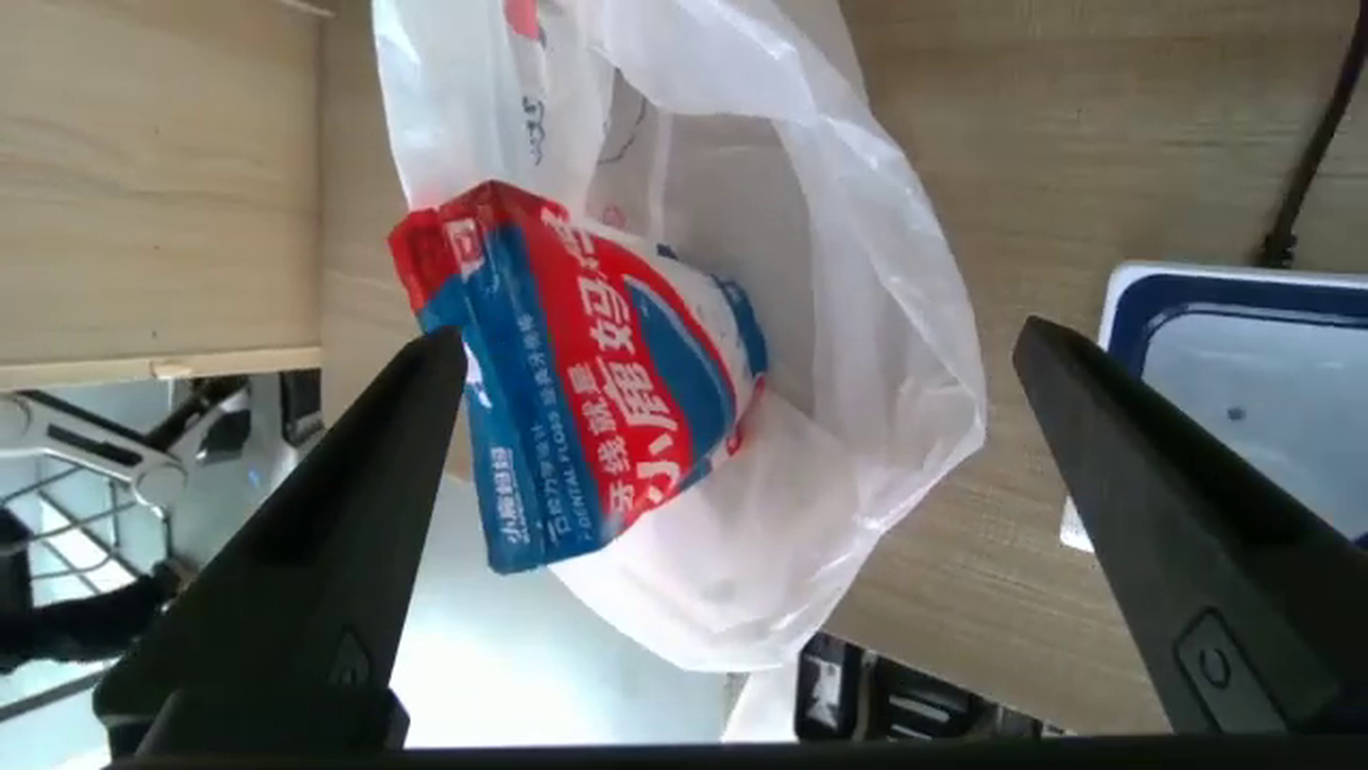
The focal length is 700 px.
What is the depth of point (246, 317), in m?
0.559
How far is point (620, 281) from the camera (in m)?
0.307
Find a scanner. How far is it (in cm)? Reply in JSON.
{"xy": [1238, 428], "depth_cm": 20.9}
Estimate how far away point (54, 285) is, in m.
0.456
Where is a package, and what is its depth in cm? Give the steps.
Pixel: (599, 428)
Endpoints: (547, 198), (646, 512)
Size in pixels = √((646 - 547)² + (512 - 198)²) = 329 px
Real size ≈ 13.5 cm
Depth = focal length × real size / size in pixels = 700 × 13.5 / 329 = 28.7 cm
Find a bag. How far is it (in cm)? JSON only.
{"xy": [877, 255], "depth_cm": 28.0}
